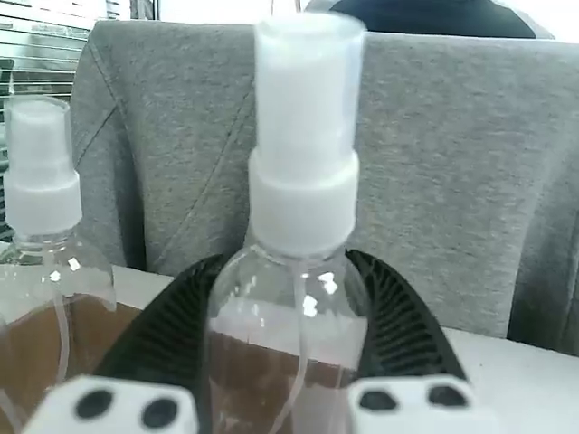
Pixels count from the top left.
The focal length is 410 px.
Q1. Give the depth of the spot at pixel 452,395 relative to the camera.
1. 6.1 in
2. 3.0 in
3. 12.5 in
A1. 2. 3.0 in

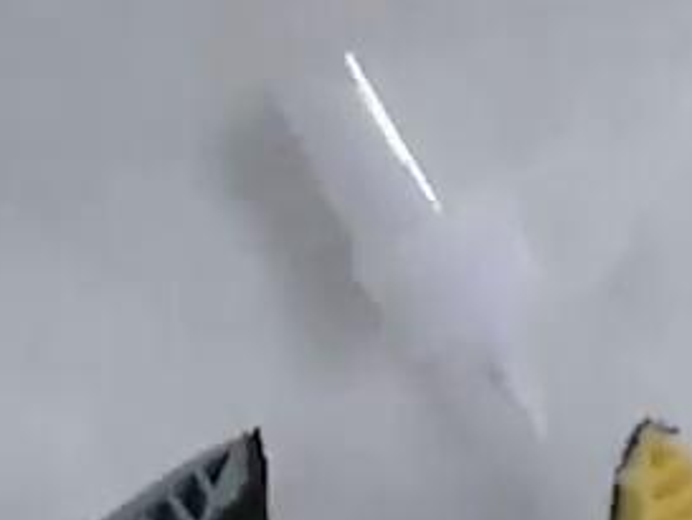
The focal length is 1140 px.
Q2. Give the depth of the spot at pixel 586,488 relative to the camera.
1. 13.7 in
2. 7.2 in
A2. 2. 7.2 in

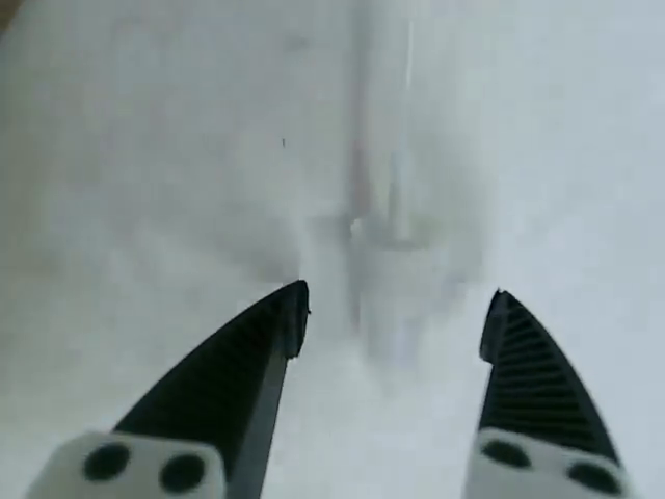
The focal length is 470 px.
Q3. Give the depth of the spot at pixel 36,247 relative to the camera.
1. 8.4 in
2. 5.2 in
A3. 2. 5.2 in

